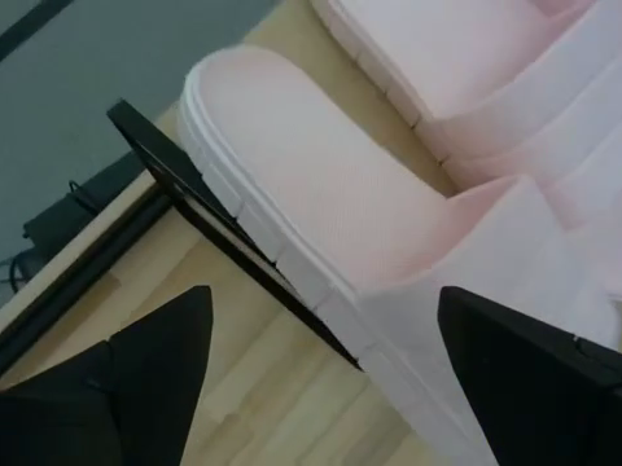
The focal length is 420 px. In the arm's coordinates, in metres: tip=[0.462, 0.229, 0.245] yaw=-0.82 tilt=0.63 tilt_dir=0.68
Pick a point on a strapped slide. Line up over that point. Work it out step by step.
Strapped slide: pixel (366, 238)
Where the gripper would land: (286, 342)
Offset right in the picture ≈ 0.024 m
Offset up in the picture ≈ 0.035 m
Picture right, in the arm's axes = (cos(yaw), sin(yaw)) = (cos(-0.82), sin(-0.82)) = (0.682, -0.731)
Picture up, in the arm's axes = (-sin(yaw), cos(yaw)) = (0.731, 0.682)
Move = offset right × picture right + offset up × picture up = 0.024 × (0.682, -0.731) + 0.035 × (0.731, 0.682) = (0.042, 0.006) m
Goal = tip + move = (0.462, 0.229) + (0.042, 0.006) = (0.504, 0.235) m
Distance to move = √(0.042² + 0.006²) = 0.042 m
Lined up before moving (within 0.02 m)? 0.042 ≥ 0.02, so no
